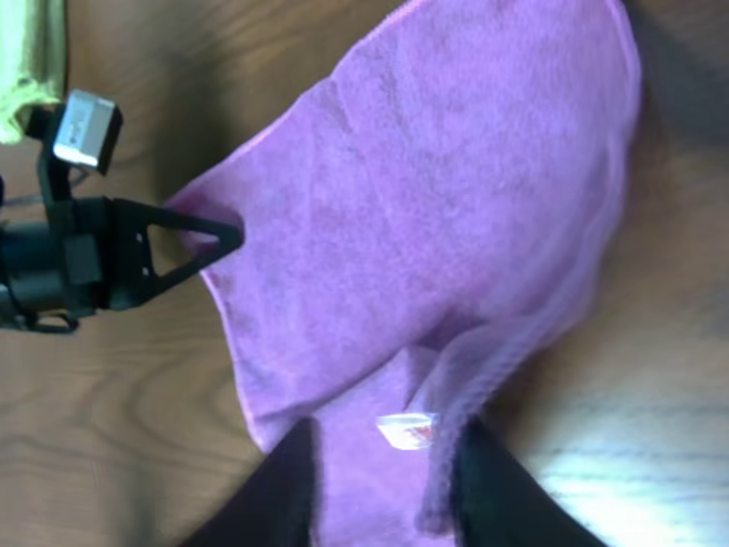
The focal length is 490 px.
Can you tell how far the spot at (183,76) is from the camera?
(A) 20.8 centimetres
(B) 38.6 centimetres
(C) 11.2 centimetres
B
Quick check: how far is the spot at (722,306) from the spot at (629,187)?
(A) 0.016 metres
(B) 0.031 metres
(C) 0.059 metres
C
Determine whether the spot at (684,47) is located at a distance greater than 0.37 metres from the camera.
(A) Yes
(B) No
B
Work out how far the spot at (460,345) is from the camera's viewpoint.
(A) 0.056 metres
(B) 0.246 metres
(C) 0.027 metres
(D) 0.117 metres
B
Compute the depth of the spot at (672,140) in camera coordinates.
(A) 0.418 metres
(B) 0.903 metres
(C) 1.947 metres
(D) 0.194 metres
D
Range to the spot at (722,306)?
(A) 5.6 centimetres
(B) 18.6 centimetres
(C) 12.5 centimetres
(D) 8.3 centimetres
B
